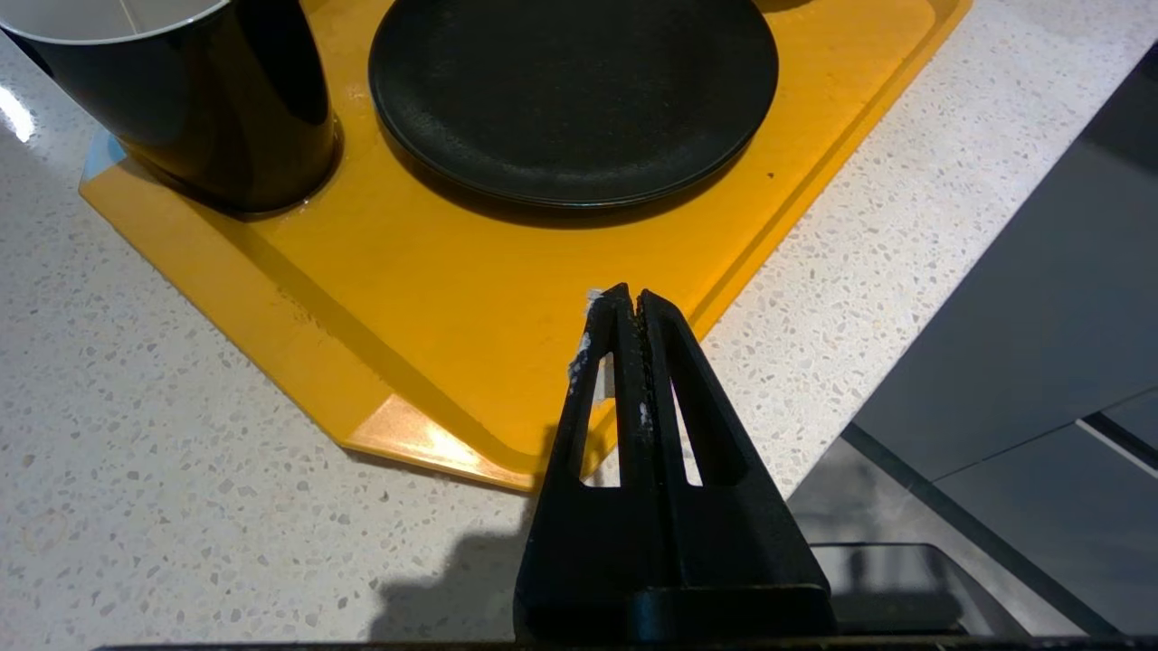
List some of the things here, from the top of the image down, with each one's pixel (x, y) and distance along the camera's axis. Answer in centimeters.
black mug: [226, 99], 21.3 cm
black plate: [564, 103], 29.4 cm
yellow tray: [413, 317], 25.1 cm

